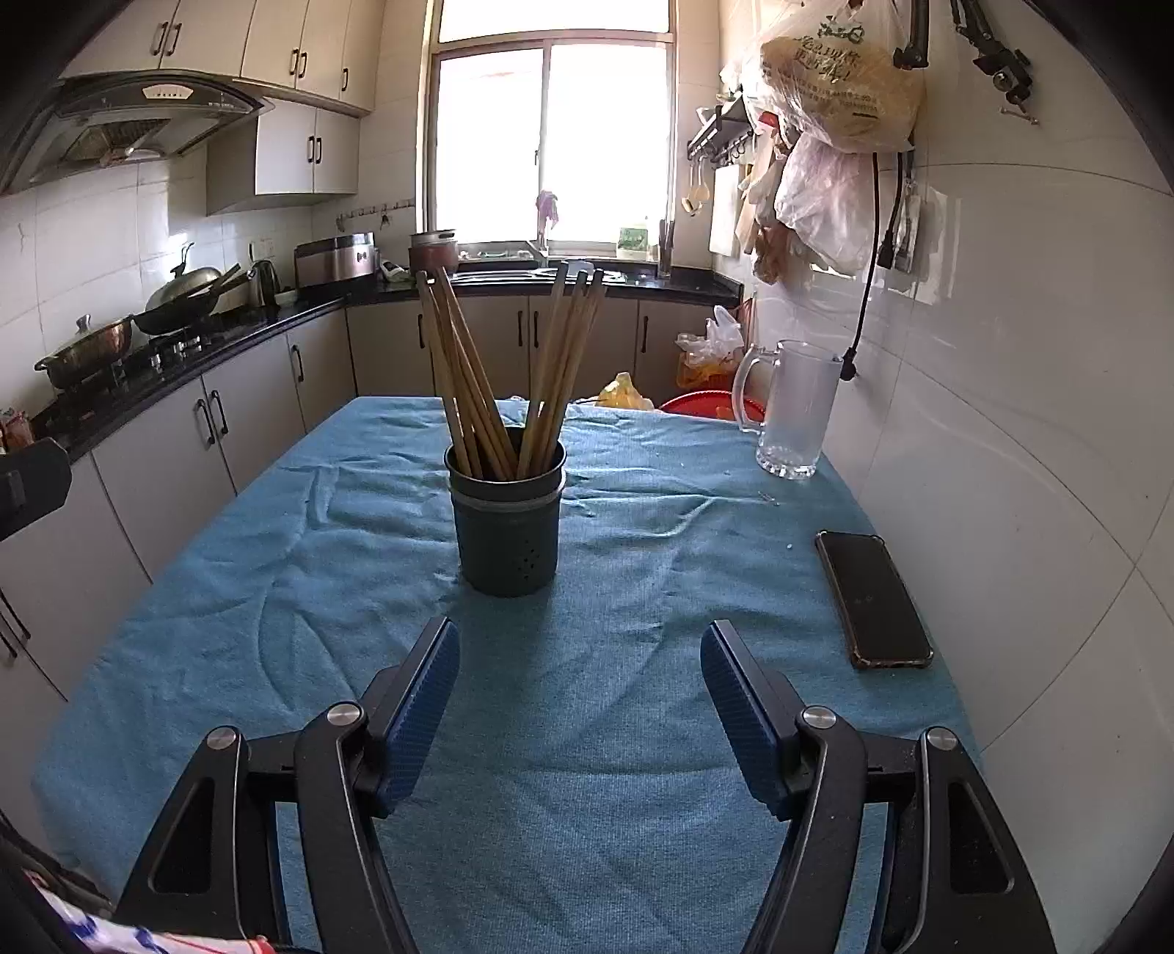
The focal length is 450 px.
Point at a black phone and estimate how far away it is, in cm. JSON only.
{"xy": [882, 624], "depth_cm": 29.3}
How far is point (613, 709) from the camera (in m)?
0.252
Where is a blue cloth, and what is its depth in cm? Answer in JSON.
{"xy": [580, 809], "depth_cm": 19.7}
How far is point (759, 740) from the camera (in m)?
0.074
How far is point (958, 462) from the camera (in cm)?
38.2
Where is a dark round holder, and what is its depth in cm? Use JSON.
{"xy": [507, 521], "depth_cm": 28.4}
